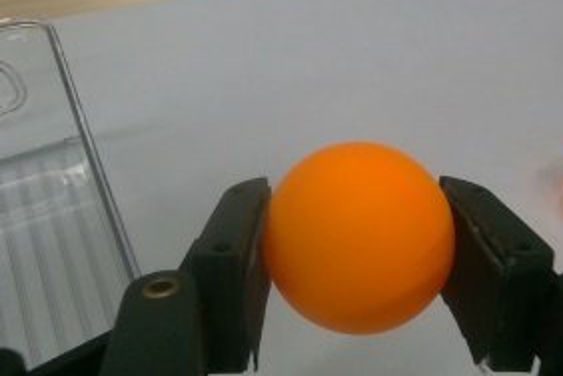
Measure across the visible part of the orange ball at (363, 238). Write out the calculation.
Actual size ≈ 3.5 cm
Edge pixels: (264, 238), (454, 238)
Size in the image = 454 − 264 = 190 px
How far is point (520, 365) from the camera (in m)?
0.073
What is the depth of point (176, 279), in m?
0.070
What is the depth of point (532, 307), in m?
0.066
